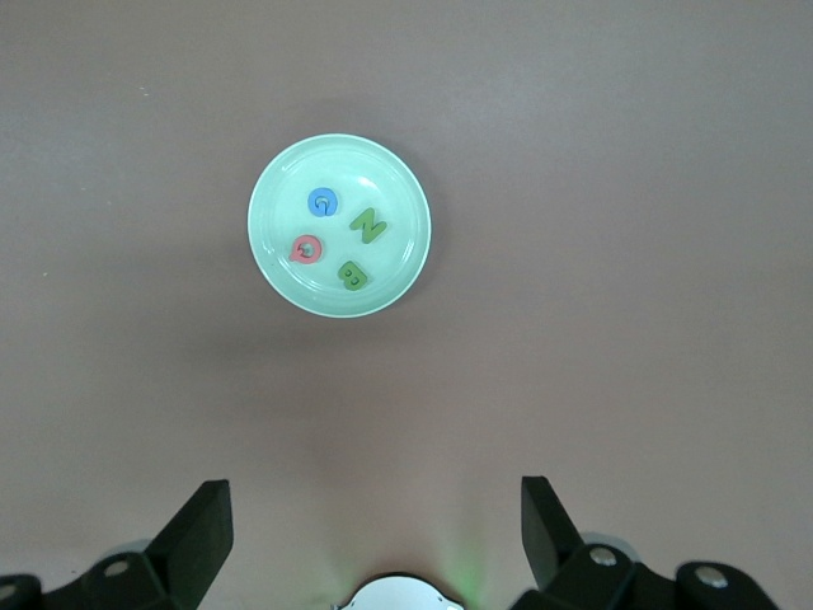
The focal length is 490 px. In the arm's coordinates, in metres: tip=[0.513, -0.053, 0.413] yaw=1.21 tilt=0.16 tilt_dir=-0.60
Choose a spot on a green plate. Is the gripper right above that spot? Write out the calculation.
Green plate: at (339, 225)
Going straight down, the gripper lands at: (409, 263)
Gap right in the picture: about -0.079 m
Gap up in the picture: about 0.041 m
Picture right, in the arm's axes = (cos(yaw), sin(yaw)) = (cos(1.21), sin(1.21)) = (0.353, 0.936)
Picture up, in the arm's axes = (-sin(yaw), cos(yaw)) = (-0.936, 0.353)
Move = gap right * picture right + gap up * picture up = -0.079 * (0.353, 0.936) + 0.041 * (-0.936, 0.353) = (-0.066, -0.059) m
New position = tip + move = (0.513, -0.053) + (-0.066, -0.059) = (0.447, -0.112) m
Length of the move = sqrt((-0.066)^2 + (-0.059)^2) = 0.089 m
Lined up (within 0.02 m)? 0.089 >= 0.02, so no
